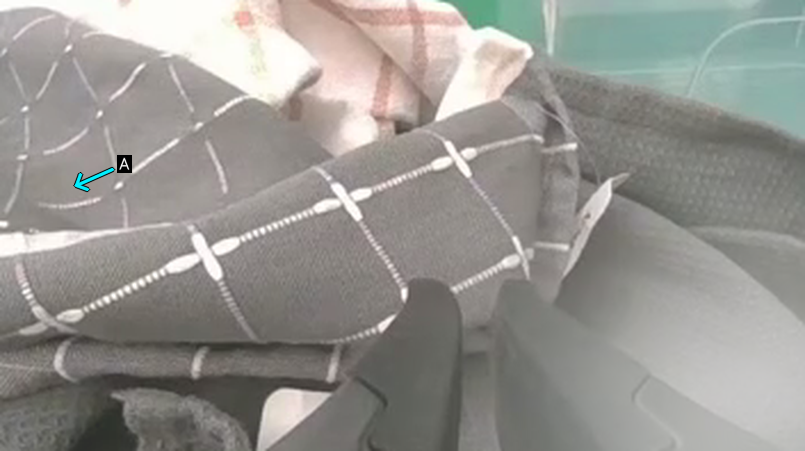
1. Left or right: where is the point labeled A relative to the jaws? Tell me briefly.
To bring the tool in line with the point labeled A, nudge it left.
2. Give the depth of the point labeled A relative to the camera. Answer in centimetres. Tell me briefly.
Seen from the camera, the point labeled A lies at a depth of 23.3 centimeters.
